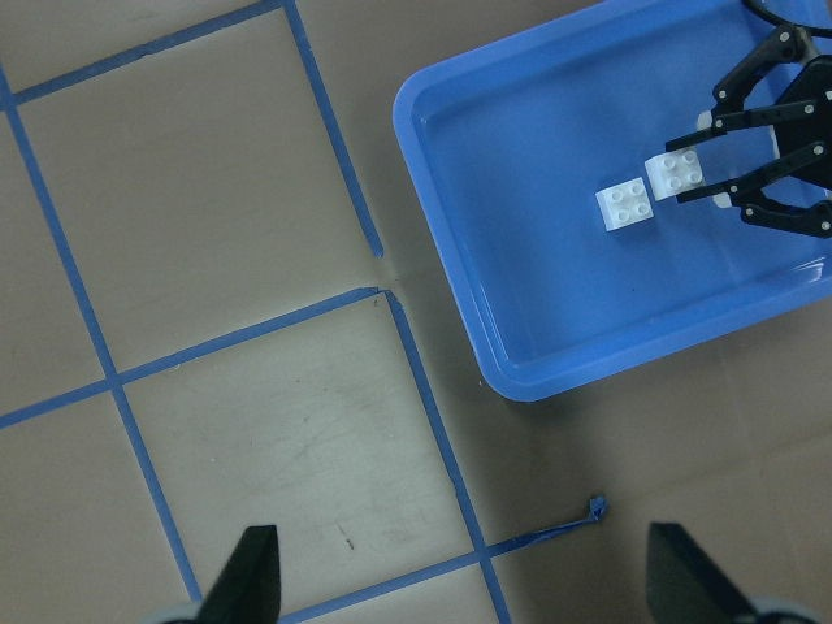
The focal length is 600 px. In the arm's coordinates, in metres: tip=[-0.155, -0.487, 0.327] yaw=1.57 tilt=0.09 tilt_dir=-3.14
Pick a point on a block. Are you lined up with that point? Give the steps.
Block: at (625, 202)
Where the gripper would land: (438, 375)
Gap right in the image ≈ 0.148 m
Gap up in the image ≈ 0.134 m
Image right, in the arm's axes = (cos(yaw), sin(yaw)) = (cos(1.57), sin(1.57)) = (0.001, 1.000)
Image up, in the arm's axes = (-sin(yaw), cos(yaw)) = (-1.000, 0.001)
Move = gap right × image right + gap up × image up = 0.148 × (0.001, 1.000) + 0.134 × (-1.000, 0.001) = (-0.134, 0.148) m
Target = tip + move = (-0.155, -0.487) + (-0.134, 0.148) = (-0.289, -0.339) m
Length of the move = √((-0.134)² + 0.148²) = 0.200 m
Lined up (within 0.02 m)? 0.200 ≥ 0.02, so no
